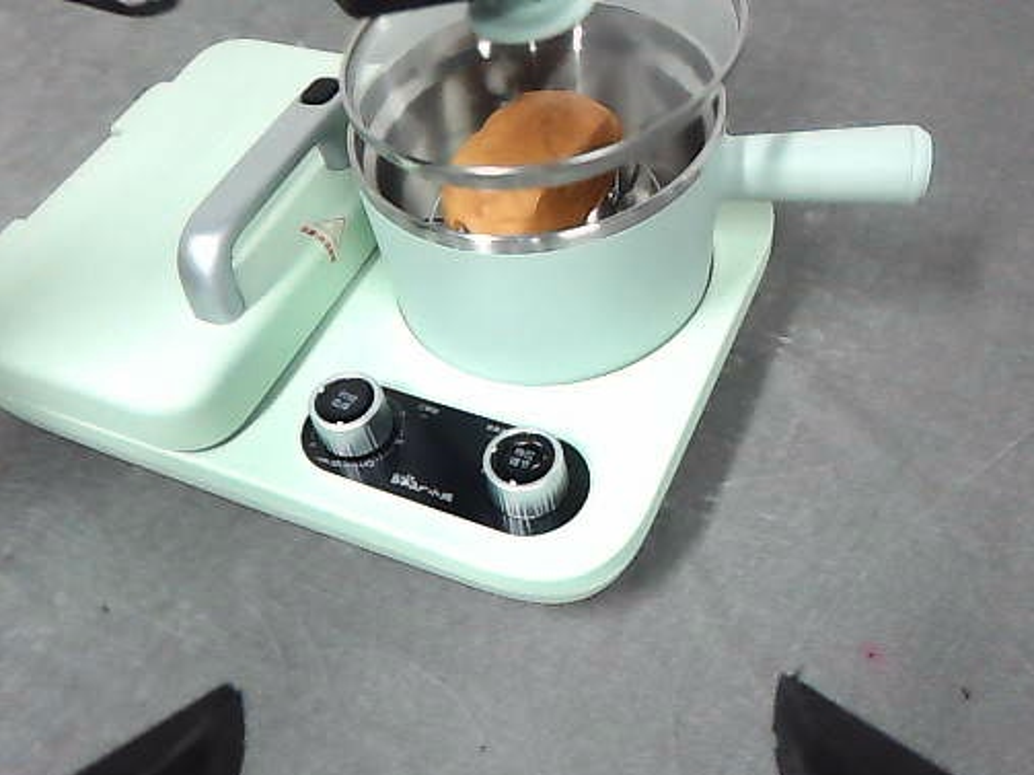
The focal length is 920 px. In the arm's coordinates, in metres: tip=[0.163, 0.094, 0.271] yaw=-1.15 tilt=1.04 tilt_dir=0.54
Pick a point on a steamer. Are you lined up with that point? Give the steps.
Steamer: pixel (554, 270)
Going straight down, the gripper lands: below the picture
Gap right in the picture ≈ -0.007 m
Gap up in the picture ≈ 0.232 m
Picture right, in the arm's axes = (cos(yaw), sin(yaw)) = (cos(-1.15), sin(-1.15)) = (0.408, -0.913)
Picture up, in the arm's axes = (-sin(yaw), cos(yaw)) = (0.913, 0.408)
Move = gap right * picture right + gap up * picture up = -0.007 * (0.408, -0.913) + 0.232 * (0.913, 0.408) = (0.209, 0.101) m
New position = tip + move = (0.163, 0.094) + (0.209, 0.101) = (0.372, 0.195) m
Distance to move = sqrt(0.209^2 + 0.101^2) = 0.232 m
Lined up (within 0.02 m)? 0.232 >= 0.02, so no
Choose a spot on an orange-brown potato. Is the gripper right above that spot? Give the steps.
Orange-brown potato: pixel (533, 157)
Going straight down, the gripper lands: below the picture
Gap right in the picture ≈ -0.012 m
Gap up in the picture ≈ 0.279 m
Picture right, in the arm's axes = (cos(yaw), sin(yaw)) = (cos(-1.15), sin(-1.15)) = (0.408, -0.913)
Picture up, in the arm's axes = (-sin(yaw), cos(yaw)) = (0.913, 0.408)
Move = gap right * picture right + gap up * picture up = -0.012 * (0.408, -0.913) + 0.279 * (0.913, 0.408) = (0.250, 0.125) m
New position = tip + move = (0.163, 0.094) + (0.250, 0.125) = (0.413, 0.219) m
Distance to move = sqrt(0.250^2 + 0.125^2) = 0.280 m
Lined up (within 0.02 m)? 0.280 >= 0.02, so no
